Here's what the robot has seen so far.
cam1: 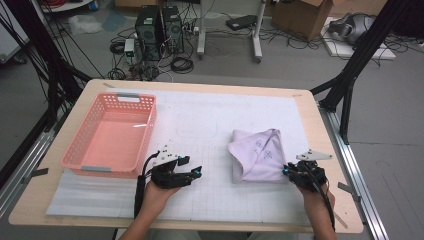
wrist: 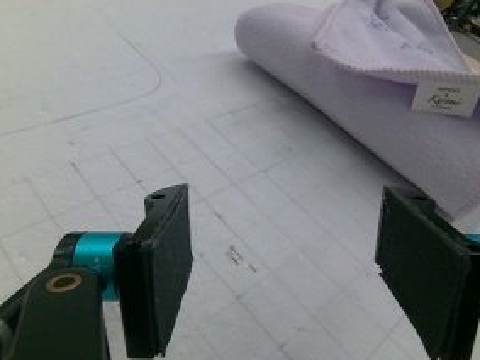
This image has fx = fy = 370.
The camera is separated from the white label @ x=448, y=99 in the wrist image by 18 cm.
